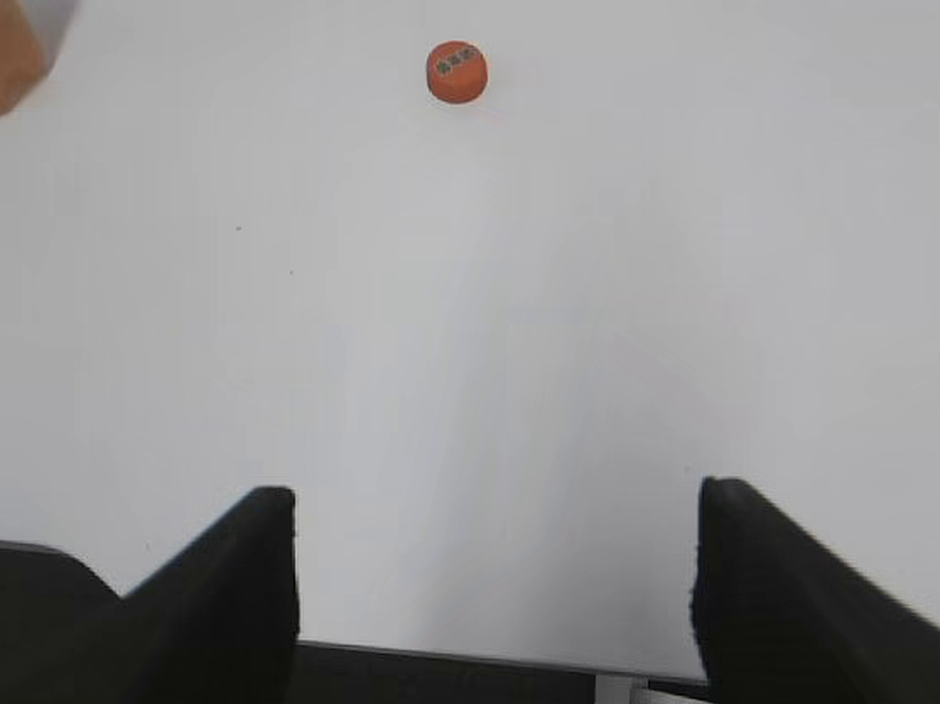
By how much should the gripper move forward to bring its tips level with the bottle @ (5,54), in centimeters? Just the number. 30.3
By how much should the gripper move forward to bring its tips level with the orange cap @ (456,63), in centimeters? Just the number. 32.4
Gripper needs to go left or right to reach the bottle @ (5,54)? left
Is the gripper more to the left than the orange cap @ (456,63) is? no
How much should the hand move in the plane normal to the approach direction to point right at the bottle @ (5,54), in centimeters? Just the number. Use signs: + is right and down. (-21.5, -4.9)
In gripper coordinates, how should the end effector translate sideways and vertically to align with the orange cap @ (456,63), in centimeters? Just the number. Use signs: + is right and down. (-1.5, -4.4)
